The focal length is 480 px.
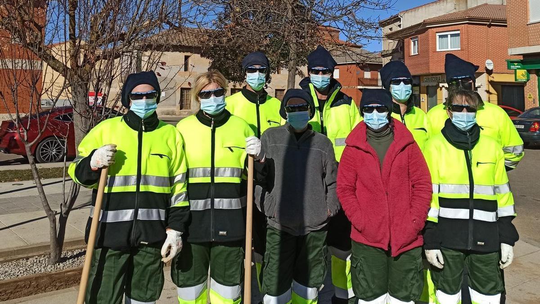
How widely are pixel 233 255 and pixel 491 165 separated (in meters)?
1.99

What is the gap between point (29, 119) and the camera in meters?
5.01

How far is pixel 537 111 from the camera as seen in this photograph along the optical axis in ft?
58.2

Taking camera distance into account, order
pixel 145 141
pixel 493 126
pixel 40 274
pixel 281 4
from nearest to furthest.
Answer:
pixel 145 141 < pixel 493 126 < pixel 40 274 < pixel 281 4

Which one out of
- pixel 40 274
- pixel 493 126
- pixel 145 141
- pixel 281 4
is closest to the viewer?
pixel 145 141

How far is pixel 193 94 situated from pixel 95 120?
217 cm

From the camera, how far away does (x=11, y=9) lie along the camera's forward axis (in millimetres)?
4520

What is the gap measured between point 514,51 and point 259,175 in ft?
83.8

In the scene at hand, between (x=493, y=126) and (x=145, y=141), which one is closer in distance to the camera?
(x=145, y=141)

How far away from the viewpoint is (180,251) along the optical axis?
3480 millimetres

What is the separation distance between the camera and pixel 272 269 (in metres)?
3.63

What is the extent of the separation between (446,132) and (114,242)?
8.14 ft

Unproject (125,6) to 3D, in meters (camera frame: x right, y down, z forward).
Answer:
(-1.48, -1.48, 4.88)

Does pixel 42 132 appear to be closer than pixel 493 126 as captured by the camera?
No

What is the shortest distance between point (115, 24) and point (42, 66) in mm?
883

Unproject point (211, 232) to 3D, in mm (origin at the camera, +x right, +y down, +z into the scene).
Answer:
(-429, 585, 3490)

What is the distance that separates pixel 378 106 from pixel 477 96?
0.83 meters

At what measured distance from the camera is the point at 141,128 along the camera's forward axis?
333 cm

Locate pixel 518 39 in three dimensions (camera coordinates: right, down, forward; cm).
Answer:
(1299, -588, 2497)

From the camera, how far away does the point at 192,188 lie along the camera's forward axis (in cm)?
354

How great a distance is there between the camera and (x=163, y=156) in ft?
10.9

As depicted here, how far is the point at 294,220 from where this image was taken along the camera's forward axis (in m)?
3.60

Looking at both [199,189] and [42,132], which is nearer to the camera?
[199,189]
